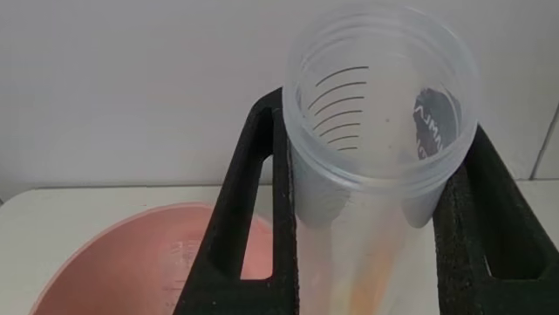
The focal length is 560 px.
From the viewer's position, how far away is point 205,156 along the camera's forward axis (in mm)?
394

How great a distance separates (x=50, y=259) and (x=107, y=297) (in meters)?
0.09

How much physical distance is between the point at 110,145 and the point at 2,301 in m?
0.12

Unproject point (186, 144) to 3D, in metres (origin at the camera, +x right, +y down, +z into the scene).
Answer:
(-0.062, -0.009, 0.384)

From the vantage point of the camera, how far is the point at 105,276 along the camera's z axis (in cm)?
32.4

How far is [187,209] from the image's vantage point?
1.061 ft

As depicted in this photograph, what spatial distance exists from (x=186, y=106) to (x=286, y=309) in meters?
0.29

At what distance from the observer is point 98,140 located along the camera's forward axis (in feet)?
1.27

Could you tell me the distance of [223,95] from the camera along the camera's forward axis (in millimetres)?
344

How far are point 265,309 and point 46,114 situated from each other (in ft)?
1.08

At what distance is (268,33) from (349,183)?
221mm

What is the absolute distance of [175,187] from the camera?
0.42 meters

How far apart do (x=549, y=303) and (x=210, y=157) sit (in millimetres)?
332

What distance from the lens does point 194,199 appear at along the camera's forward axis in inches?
16.31

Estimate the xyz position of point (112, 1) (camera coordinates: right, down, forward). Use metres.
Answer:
(-0.086, -0.081, 0.292)

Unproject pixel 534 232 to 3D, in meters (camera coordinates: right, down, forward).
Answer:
(0.038, 0.011, 0.083)

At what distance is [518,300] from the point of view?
0.242 ft

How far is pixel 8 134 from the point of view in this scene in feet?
1.26
